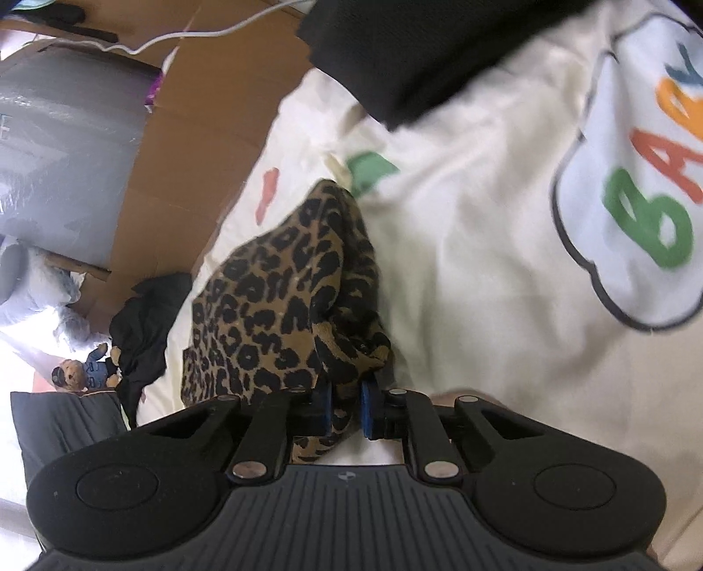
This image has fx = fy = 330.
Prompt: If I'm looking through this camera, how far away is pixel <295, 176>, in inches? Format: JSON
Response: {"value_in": 12.8}

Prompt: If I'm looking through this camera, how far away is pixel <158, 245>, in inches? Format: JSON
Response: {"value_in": 25.7}

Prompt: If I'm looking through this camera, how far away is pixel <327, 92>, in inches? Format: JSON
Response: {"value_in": 12.0}

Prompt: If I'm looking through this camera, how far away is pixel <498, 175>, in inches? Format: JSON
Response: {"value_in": 5.5}

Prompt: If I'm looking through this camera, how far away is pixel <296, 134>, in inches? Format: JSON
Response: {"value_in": 13.6}

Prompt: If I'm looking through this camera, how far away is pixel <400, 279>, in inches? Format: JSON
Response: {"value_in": 7.2}

